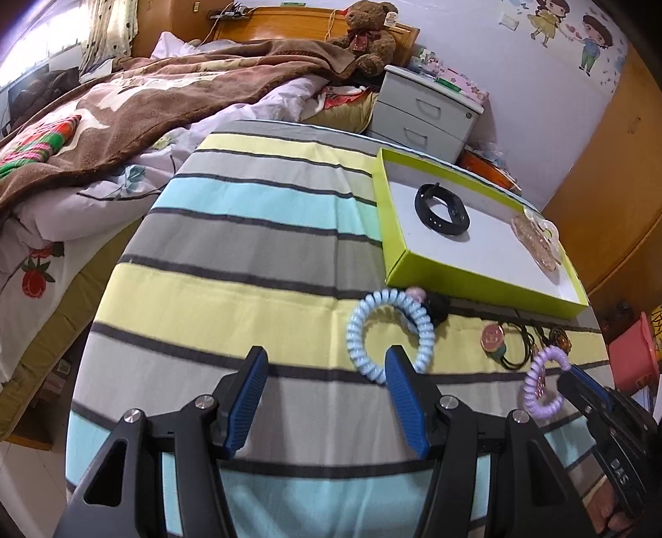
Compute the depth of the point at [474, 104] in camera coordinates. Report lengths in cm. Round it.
71 centimetres

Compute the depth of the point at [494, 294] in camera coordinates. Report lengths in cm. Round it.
17 centimetres

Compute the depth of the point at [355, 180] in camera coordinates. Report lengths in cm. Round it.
25 centimetres

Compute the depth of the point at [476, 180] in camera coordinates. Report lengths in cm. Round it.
36 centimetres

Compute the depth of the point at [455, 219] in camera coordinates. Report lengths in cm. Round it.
24 centimetres

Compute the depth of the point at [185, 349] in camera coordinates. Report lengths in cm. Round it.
12 centimetres

